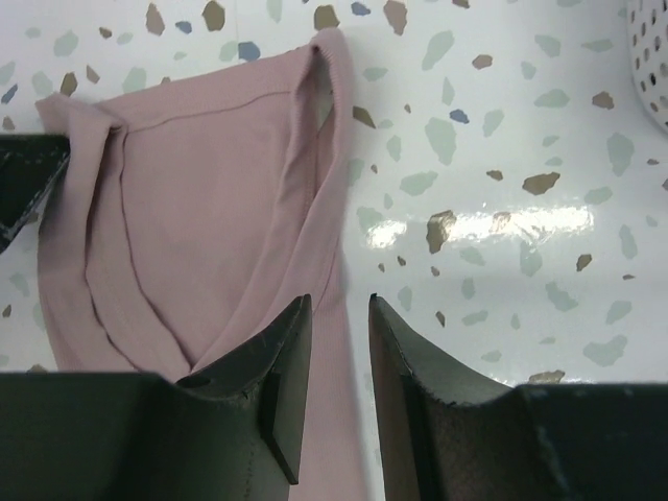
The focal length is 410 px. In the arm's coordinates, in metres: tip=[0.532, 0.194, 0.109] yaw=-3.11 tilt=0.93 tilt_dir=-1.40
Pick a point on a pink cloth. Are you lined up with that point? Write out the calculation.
Pink cloth: pixel (193, 216)
Going straight down, the gripper lands at: (369, 293)
Offset right in the picture ≈ -0.110 m
Offset up in the picture ≈ 0.047 m
Picture right, in the arm's axes = (cos(yaw), sin(yaw)) = (cos(-3.11), sin(-3.11)) = (-1.000, -0.032)
Picture up, in the arm's axes = (-sin(yaw), cos(yaw)) = (0.032, -1.000)
Move = offset right · picture right + offset up · picture up = -0.110 · (-1.000, -0.032) + 0.047 · (0.032, -1.000) = (0.112, -0.043) m
Target = tip + move = (0.532, 0.194) + (0.112, -0.043) = (0.644, 0.151) m
Distance to move = √(0.112² + (-0.043)²) = 0.120 m
Lined up (within 0.02 m)? 0.120 ≥ 0.02, so no
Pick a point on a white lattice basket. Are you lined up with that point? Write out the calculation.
White lattice basket: pixel (650, 75)
Going straight down, the gripper lands at: (369, 293)
Offset right in the picture ≈ 0.137 m
Offset up in the picture ≈ 0.105 m
Picture right, in the arm's axes = (cos(yaw), sin(yaw)) = (cos(-3.11), sin(-3.11)) = (-1.000, -0.032)
Picture up, in the arm's axes = (-sin(yaw), cos(yaw)) = (0.032, -1.000)
Move = offset right · picture right + offset up · picture up = 0.137 · (-1.000, -0.032) + 0.105 · (0.032, -1.000) = (-0.134, -0.109) m
Target = tip + move = (0.532, 0.194) + (-0.134, -0.109) = (0.398, 0.085) m
Distance to move = √((-0.134)² + (-0.109)²) = 0.173 m
Lined up (within 0.02 m)? 0.173 ≥ 0.02, so no
